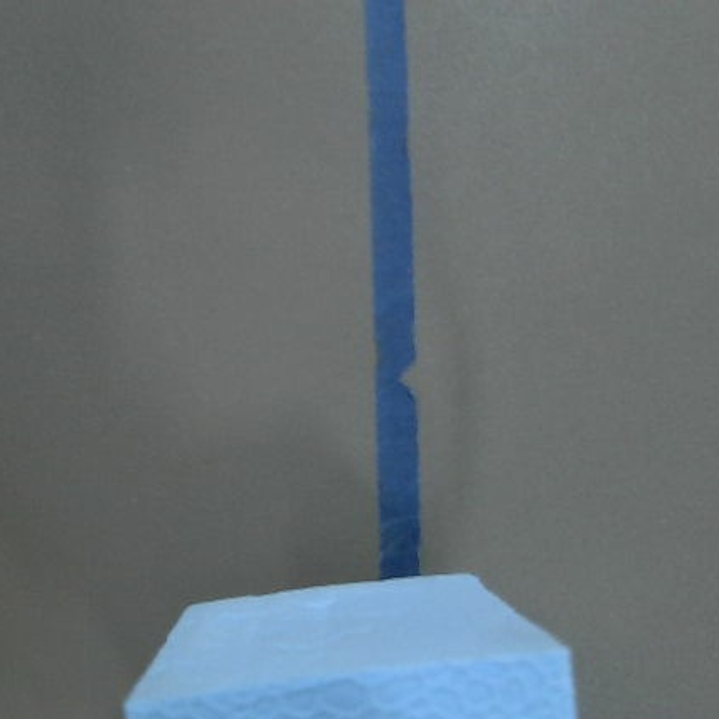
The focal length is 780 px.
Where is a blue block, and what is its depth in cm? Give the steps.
Position in the image: (403, 691)
Edge pixels: (133, 691), (573, 691)
Span in the image = 573 - 133 = 440 px
Real span ~ 5.6 cm
Depth = focal length * real span / span in the image = 780 * 5.6 / 440 = 9.9 cm
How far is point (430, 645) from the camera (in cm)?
10.5
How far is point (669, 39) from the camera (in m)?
0.188
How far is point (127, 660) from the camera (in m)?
0.186
